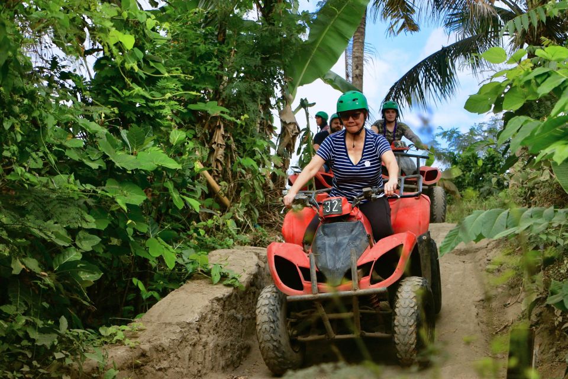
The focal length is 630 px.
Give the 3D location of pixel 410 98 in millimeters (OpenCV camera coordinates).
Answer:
(4176, -3022, 20984)

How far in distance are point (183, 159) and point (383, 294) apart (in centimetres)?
232

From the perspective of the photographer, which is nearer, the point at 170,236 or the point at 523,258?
the point at 523,258

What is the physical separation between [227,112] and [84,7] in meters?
4.38

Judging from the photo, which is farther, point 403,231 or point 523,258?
point 403,231

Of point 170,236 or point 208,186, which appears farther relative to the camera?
point 208,186

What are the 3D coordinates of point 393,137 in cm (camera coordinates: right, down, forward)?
(164, -77, 949)

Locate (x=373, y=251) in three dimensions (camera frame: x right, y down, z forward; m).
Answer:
(0.67, 0.47, 4.77)

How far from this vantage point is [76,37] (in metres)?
4.25

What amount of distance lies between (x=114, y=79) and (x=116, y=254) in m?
1.62

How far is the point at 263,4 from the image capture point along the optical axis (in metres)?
9.01

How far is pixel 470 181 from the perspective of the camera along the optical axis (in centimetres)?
1585

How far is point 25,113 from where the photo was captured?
3.94 m

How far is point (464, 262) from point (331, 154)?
11.6 feet

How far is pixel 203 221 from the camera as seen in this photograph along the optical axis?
7043mm

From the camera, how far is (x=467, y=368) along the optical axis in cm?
482

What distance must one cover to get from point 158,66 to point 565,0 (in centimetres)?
365

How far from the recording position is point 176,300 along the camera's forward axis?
5.25 metres

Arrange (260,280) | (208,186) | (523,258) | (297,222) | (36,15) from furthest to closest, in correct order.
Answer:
(208,186) > (260,280) > (297,222) > (36,15) > (523,258)

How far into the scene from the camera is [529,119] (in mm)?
2900

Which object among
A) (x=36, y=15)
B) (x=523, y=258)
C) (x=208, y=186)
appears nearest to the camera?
(x=523, y=258)

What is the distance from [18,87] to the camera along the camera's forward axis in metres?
3.74

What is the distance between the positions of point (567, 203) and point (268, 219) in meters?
3.82
